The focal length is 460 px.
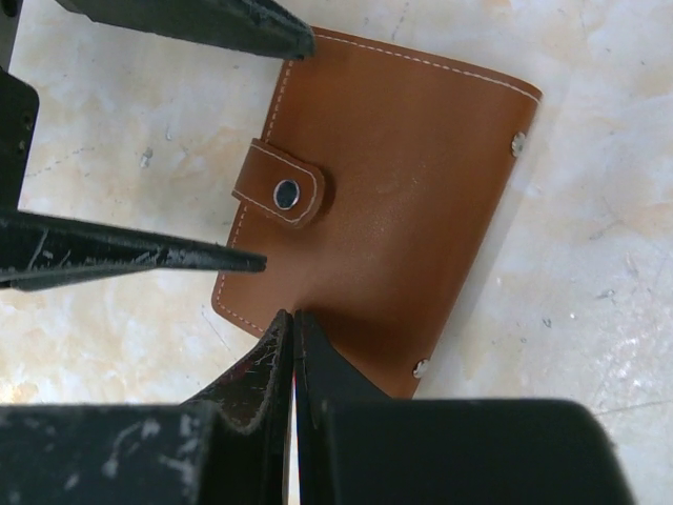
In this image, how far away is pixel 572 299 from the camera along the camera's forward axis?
140 millimetres

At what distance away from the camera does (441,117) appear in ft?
0.439

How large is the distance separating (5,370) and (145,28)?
0.641ft

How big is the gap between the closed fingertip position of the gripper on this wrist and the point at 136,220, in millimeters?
94

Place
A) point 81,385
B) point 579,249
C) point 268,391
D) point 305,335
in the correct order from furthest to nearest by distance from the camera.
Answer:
1. point 81,385
2. point 579,249
3. point 305,335
4. point 268,391

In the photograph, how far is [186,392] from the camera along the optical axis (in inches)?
7.33

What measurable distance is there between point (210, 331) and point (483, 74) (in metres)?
0.134

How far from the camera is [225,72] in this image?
17.7 centimetres

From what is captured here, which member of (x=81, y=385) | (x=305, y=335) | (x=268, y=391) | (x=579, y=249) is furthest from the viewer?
(x=81, y=385)

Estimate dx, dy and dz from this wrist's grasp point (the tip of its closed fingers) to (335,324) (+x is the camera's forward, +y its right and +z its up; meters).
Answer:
(-0.002, 0.013, -0.002)

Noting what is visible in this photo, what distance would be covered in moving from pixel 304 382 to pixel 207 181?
11.7 centimetres

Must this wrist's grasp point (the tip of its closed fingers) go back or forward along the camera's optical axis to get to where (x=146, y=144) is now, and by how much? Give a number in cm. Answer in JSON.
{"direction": "forward", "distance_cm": 4.2}

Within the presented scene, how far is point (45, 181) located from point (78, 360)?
8.7 centimetres

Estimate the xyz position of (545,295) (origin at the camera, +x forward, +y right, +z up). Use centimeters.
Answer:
(14.2, 6.4, -1.3)

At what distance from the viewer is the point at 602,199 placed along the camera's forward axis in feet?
0.449

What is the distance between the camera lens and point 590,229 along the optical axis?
0.453 ft

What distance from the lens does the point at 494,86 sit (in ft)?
0.426

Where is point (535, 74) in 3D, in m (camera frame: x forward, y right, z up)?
(0.142, 0.061, 0.054)

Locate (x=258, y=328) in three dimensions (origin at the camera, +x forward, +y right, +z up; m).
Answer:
(0.158, -0.028, -0.027)

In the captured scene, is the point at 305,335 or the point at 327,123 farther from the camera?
the point at 327,123

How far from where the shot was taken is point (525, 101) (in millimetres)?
131

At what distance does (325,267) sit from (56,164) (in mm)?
151

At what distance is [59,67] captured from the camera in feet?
0.677

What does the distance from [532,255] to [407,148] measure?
51mm

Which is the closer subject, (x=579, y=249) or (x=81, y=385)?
(x=579, y=249)

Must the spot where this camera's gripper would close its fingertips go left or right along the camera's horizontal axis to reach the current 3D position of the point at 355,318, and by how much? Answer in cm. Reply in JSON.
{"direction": "right", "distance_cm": 1.9}
